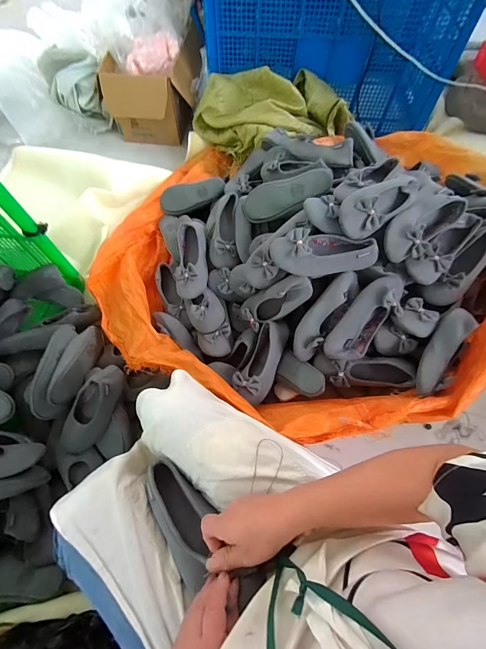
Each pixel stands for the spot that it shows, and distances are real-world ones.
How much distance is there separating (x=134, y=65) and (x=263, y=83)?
0.549 m

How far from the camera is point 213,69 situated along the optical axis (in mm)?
1251

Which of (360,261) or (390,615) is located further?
(360,261)

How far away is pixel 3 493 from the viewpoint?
68.9 centimetres

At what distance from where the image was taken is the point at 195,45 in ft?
4.717

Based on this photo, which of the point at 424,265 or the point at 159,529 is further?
the point at 424,265

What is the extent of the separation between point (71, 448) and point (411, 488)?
0.770m

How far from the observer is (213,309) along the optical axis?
2.617 ft

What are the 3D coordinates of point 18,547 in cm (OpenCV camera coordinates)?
(-52.9, 52.4, 70.4)

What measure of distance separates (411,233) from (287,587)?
2.198ft

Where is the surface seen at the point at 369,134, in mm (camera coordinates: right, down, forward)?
(381, -573, 902)

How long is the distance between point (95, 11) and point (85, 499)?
1785 millimetres

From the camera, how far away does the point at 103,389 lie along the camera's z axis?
2.350ft

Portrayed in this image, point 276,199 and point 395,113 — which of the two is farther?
point 395,113

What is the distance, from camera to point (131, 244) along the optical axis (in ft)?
3.298

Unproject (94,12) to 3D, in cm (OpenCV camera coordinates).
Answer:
(-61.4, -129.3, 124.0)

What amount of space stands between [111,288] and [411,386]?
870 mm

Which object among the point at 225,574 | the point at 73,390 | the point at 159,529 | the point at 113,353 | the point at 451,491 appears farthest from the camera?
the point at 113,353

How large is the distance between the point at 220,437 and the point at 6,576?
729 millimetres

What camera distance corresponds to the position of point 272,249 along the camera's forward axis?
0.684 metres

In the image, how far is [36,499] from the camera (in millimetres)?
737

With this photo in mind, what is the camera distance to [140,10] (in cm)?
124.5

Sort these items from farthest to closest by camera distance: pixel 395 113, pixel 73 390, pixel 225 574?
pixel 395 113 → pixel 73 390 → pixel 225 574
